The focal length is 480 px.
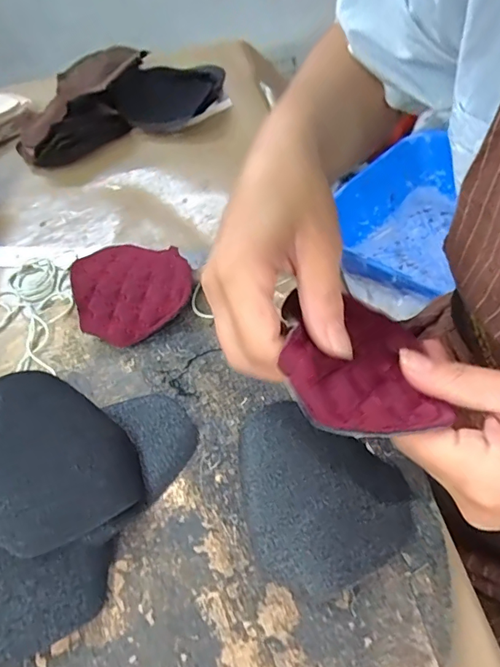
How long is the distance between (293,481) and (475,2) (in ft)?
0.853

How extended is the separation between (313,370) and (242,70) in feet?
2.060

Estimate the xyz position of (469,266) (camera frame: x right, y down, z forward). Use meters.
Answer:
(0.136, -0.041, 0.295)

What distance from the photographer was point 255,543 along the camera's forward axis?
253 mm

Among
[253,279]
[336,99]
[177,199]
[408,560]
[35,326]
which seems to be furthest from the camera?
[177,199]

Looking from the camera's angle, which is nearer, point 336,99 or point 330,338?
point 330,338

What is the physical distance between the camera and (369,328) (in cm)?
24.8

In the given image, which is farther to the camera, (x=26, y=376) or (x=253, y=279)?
(x=26, y=376)

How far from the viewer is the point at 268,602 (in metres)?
0.237

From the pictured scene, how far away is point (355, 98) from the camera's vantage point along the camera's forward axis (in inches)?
12.55

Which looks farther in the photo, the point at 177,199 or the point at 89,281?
the point at 177,199

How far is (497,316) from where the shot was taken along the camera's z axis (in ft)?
0.900

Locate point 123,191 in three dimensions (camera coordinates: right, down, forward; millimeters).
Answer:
(-126, -141, 473)

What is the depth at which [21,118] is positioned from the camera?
52.8cm

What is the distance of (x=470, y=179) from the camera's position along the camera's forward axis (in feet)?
0.892

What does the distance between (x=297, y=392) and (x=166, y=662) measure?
0.146 m

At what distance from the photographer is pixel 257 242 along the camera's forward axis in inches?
8.51

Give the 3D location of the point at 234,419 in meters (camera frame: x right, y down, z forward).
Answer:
(-0.010, 0.054, 0.300)

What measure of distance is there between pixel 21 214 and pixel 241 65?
0.406 metres

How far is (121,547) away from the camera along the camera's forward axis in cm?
26.0

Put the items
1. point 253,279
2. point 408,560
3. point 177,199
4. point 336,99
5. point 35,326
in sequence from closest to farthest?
point 253,279 < point 408,560 < point 336,99 < point 35,326 < point 177,199

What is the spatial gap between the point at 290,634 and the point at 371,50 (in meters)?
0.340

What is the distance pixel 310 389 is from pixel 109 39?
53.68 inches
